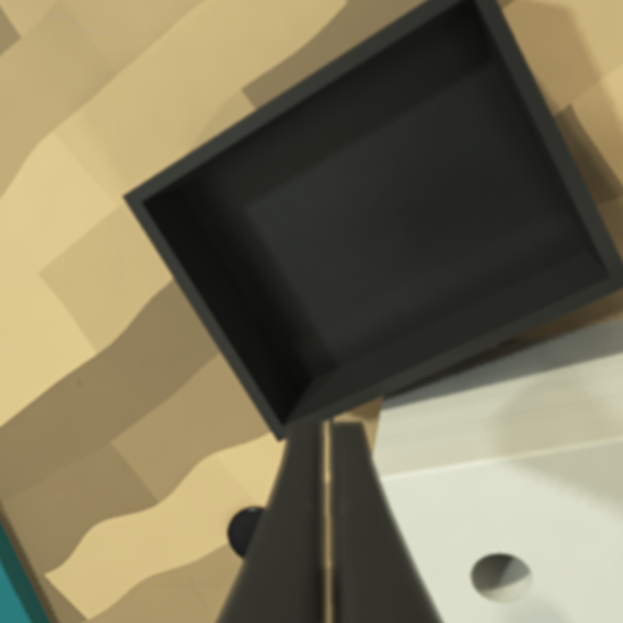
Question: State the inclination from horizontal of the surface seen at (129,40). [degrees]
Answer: 0

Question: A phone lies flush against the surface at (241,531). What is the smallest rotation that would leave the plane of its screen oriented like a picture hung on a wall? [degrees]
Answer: 90

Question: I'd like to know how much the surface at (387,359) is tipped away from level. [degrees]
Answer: 90

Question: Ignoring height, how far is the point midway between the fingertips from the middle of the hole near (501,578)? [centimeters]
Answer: 6

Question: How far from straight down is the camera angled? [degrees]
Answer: 21

